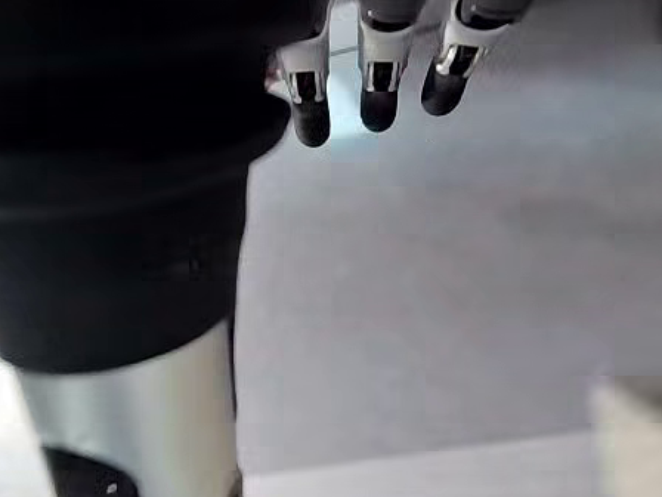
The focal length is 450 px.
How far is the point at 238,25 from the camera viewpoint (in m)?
0.06

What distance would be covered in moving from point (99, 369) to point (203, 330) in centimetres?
1.9

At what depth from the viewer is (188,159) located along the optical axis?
7.1 centimetres

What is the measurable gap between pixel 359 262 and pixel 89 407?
3.827ft

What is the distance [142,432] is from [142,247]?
32mm

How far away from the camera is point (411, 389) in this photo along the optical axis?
119.2 centimetres

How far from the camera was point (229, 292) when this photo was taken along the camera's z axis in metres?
0.09

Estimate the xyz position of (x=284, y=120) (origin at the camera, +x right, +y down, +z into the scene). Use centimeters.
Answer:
(-0.9, -2.4, 8.3)

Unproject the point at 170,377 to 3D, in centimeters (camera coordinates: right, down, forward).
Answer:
(-2.8, 2.3, 7.9)

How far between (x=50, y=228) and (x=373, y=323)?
1186mm

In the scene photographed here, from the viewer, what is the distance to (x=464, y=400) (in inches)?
46.45

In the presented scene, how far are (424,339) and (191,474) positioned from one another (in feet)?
3.77

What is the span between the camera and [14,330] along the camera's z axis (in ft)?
0.20

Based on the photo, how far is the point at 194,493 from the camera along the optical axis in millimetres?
107

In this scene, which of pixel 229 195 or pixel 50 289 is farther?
pixel 229 195

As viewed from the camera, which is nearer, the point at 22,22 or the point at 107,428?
the point at 22,22

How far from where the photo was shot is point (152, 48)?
0.176ft

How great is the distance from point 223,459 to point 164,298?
0.06 meters

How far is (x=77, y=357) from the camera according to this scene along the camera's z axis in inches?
2.56

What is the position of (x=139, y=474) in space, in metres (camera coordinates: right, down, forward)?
(-0.042, 0.049, 0.099)

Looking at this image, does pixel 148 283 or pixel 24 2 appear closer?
pixel 24 2
